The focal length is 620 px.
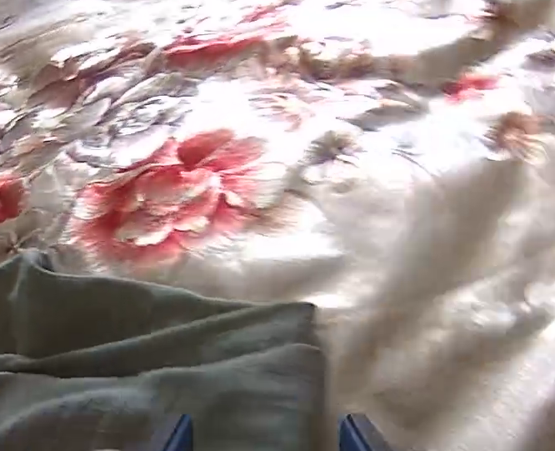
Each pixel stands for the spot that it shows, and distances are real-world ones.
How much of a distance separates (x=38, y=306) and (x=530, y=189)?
0.206 metres

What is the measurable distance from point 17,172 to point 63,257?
0.104m

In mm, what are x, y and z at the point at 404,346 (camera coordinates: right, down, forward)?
(44, 42, 210)

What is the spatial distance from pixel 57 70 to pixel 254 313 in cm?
32.9

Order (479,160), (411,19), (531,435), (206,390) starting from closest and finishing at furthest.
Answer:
(531,435) < (206,390) < (479,160) < (411,19)

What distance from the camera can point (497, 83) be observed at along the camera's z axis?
0.300 meters

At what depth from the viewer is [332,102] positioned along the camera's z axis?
32.2 centimetres

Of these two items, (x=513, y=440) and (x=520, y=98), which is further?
(x=520, y=98)

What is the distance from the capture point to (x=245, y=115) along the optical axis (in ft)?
1.092

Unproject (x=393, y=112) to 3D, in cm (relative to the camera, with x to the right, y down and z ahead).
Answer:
(5.8, -5.7, 30.4)

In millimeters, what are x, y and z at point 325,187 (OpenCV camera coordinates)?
(21, -17, 276)

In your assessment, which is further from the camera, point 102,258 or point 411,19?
point 411,19

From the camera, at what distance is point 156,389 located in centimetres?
19.8

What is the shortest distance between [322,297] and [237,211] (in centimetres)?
6.7

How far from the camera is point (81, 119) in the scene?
0.384 m

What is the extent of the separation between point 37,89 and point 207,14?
0.140 m

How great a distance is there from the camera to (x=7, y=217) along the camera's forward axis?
0.321m

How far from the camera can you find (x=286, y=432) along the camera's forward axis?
183mm

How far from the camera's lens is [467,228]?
0.239 m

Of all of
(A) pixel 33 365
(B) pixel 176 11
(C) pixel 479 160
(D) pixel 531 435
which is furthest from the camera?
(B) pixel 176 11

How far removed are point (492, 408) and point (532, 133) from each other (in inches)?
5.44

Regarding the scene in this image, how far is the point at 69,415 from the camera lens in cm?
19.7

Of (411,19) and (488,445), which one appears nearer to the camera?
(488,445)
